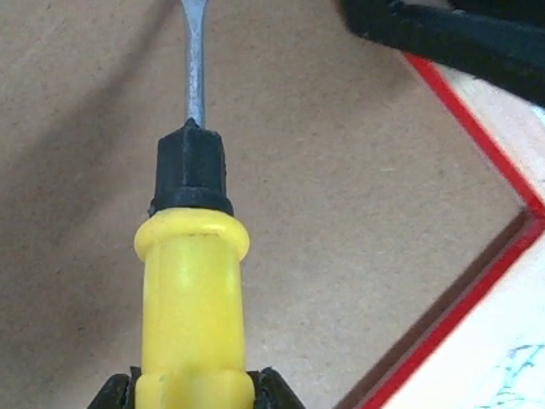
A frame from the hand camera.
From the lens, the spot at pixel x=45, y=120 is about 12.7 cm away.
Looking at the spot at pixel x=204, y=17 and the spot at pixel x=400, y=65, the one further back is the spot at pixel x=400, y=65.
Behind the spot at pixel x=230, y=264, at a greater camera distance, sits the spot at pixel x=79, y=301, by 3.9 cm.
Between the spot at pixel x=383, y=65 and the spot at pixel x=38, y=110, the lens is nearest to the spot at pixel x=38, y=110.
